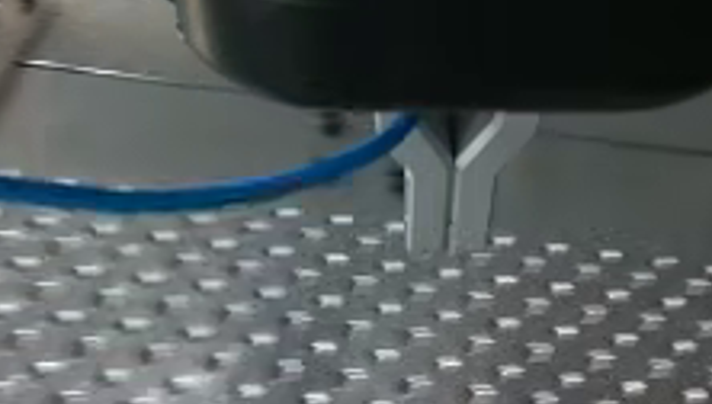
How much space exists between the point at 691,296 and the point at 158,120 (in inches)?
8.27

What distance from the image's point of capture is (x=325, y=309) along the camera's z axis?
1.049 ft

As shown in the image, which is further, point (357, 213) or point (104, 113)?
point (104, 113)

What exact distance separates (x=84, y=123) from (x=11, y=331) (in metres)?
0.104

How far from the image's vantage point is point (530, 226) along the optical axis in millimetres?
361

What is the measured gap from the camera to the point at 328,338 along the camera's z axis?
31.0 centimetres

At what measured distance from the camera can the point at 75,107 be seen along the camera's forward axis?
0.382m

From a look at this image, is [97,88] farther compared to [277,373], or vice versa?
[97,88]

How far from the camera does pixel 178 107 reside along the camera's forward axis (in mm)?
391

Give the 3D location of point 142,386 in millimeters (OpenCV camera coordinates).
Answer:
(-63, 54, 289)

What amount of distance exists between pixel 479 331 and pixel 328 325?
5.0 cm

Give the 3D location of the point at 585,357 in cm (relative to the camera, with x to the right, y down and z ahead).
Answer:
(7.5, 5.1, 31.7)

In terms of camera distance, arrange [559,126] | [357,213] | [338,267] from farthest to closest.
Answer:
[559,126] → [357,213] → [338,267]

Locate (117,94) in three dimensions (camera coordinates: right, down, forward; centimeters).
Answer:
(-9.6, -4.3, 39.2)

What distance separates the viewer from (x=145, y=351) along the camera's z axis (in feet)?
0.983

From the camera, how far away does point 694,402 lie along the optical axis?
311mm

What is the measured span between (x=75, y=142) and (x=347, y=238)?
0.110 metres

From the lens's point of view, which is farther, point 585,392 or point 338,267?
point 338,267

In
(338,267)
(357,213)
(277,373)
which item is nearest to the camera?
(277,373)

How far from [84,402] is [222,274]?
0.064 metres

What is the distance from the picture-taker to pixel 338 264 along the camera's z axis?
0.339m

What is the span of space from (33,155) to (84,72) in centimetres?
5.6

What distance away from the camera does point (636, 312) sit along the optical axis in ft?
1.097
